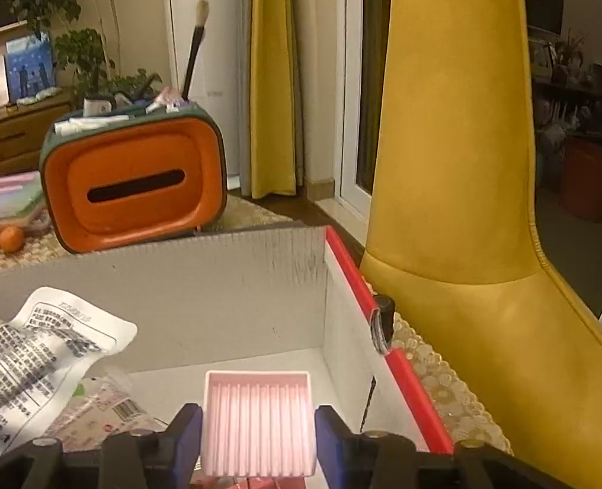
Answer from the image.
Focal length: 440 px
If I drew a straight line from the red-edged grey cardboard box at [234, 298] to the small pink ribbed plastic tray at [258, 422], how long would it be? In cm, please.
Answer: Estimated: 16.6 cm.
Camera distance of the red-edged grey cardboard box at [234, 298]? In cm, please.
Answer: Maybe 29.4 cm.
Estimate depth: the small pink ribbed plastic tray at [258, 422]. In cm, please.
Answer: 13.3 cm.
